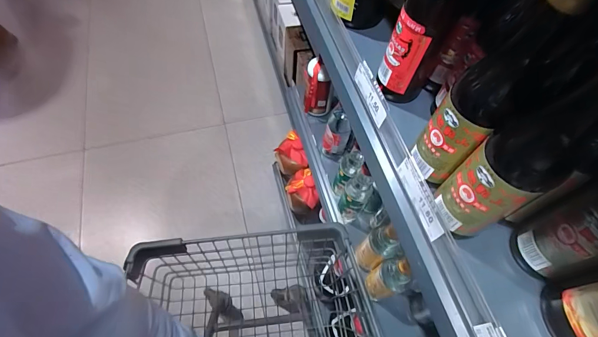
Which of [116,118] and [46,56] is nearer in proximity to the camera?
[116,118]

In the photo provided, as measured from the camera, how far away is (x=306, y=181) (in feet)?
3.552

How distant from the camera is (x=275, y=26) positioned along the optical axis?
5.014 ft

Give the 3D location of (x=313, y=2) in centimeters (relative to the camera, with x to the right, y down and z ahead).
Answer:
(2.7, -31.6, 64.0)

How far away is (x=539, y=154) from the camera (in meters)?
0.278

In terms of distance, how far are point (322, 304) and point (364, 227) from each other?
1.098ft

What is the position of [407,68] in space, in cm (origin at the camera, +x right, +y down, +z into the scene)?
(14.3, -13.2, 44.3)

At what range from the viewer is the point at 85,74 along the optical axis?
175.4 cm

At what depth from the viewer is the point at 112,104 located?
159.9 centimetres

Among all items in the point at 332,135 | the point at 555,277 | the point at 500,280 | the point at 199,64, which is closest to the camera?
the point at 555,277

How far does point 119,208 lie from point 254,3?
1.210 metres

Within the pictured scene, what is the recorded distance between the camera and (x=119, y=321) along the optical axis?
317mm

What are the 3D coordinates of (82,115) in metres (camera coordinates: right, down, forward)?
(-1.009, -0.246, 1.571)

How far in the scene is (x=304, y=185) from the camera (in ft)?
3.445

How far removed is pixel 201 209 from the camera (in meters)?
1.341

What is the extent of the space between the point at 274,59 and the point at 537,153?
141.4 cm

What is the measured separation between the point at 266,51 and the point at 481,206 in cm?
151.4

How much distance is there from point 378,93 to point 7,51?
2.080 metres

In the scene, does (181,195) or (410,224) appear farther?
(181,195)

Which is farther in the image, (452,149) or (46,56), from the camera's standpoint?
(46,56)

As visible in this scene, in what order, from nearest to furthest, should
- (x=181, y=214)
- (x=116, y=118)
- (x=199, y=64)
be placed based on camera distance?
(x=181, y=214), (x=116, y=118), (x=199, y=64)

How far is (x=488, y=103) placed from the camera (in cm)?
31.9

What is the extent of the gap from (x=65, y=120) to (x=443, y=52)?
1.697m
